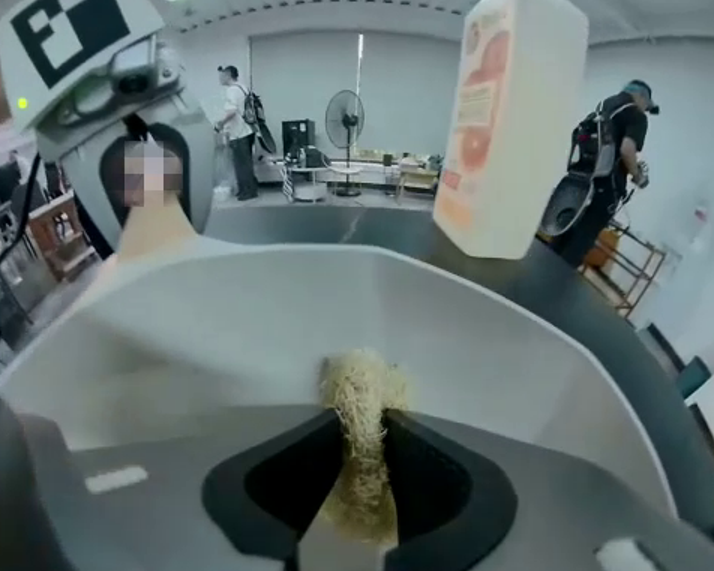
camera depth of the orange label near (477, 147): 0.15 meters
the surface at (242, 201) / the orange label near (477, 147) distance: 3.52 meters
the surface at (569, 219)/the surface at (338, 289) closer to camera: The surface at (338, 289)
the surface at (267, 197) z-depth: 3.11 meters
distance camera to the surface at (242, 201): 2.99 meters
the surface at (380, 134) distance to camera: 3.22 meters
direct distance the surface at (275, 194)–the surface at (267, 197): 0.17 meters
